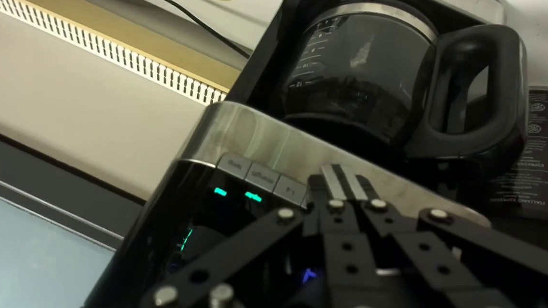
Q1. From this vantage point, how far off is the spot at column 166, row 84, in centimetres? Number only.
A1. 63.5

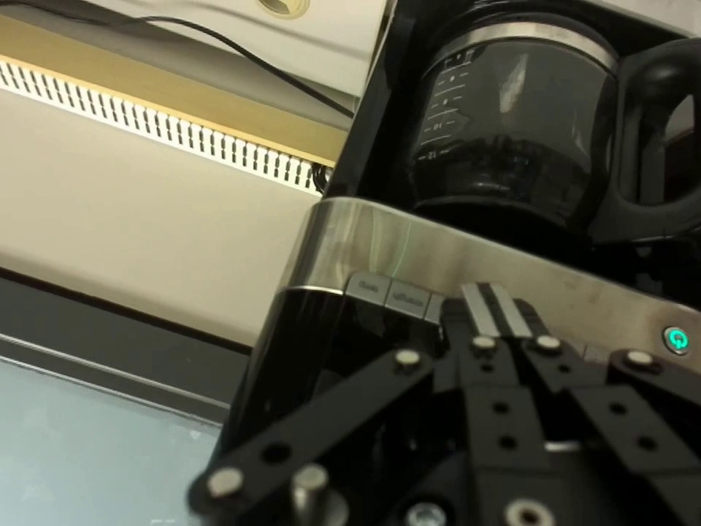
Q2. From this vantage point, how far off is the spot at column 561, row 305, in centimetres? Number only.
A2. 21.6

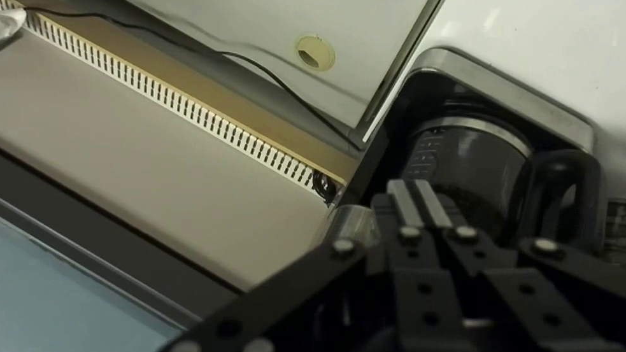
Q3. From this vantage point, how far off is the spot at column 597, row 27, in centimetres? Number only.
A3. 39.3

